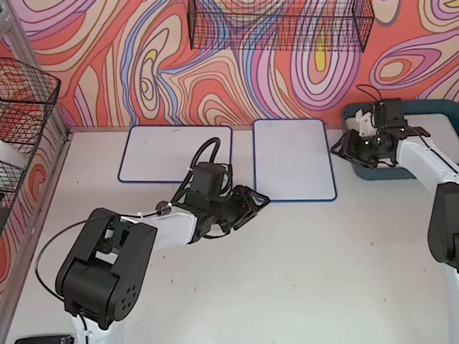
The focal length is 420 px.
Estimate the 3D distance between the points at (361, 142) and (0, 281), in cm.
88.6
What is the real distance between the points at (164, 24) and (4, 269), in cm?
69.0
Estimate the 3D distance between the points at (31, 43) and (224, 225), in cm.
65.4
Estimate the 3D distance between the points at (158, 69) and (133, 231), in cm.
67.0
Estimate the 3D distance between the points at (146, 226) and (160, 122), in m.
0.73
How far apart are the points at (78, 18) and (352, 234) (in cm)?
83.1
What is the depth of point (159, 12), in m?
1.00
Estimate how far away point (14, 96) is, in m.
1.00
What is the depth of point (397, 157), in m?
0.82
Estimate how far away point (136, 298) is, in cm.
56.4
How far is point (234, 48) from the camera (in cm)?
107.8
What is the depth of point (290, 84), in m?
1.16
